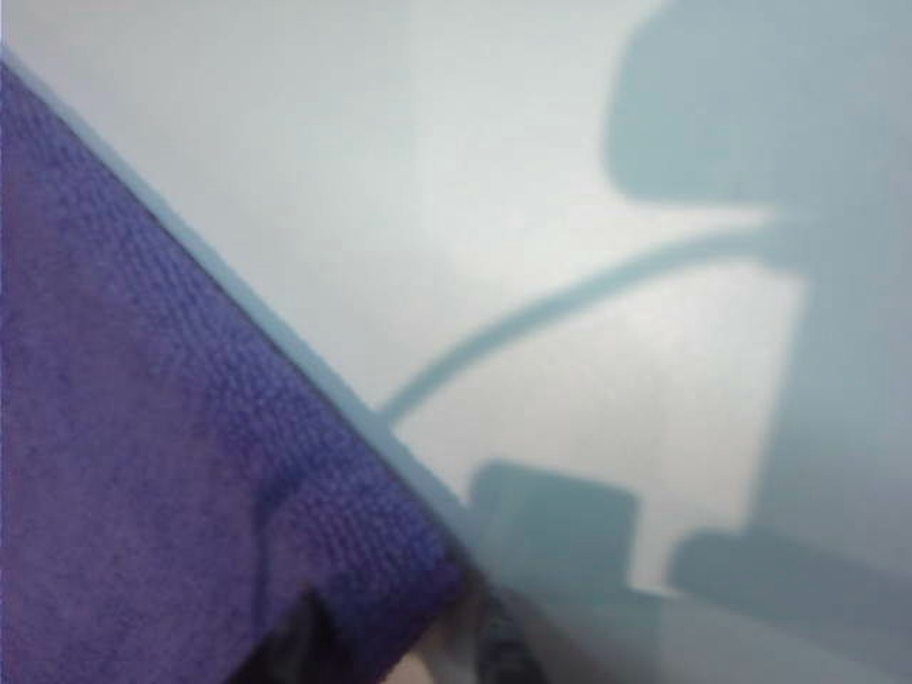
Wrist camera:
Q: How far must the end effector move forward until its tips are level with the cloth at pixel (156,472)?
A: 1.2 in
Q: Does the cloth at pixel (156,472) appear on the left or right relative to the tool tip?
A: left
